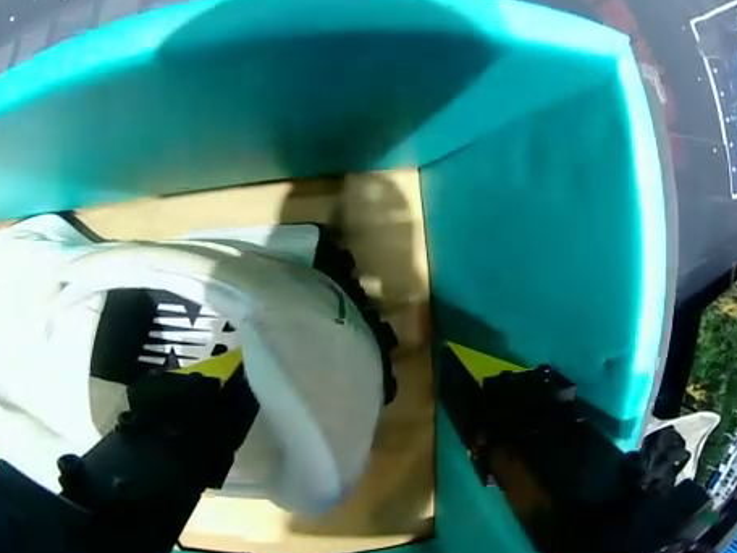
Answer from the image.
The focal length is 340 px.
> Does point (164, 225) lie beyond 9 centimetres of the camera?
yep
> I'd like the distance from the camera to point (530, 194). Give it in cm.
roughly 8.5 centimetres
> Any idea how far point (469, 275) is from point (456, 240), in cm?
roughly 1.7 centimetres
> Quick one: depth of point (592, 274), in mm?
roughly 66 millimetres
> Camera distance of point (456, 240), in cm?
roughly 14.1 centimetres
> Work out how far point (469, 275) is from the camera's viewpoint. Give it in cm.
roughly 13.5 centimetres
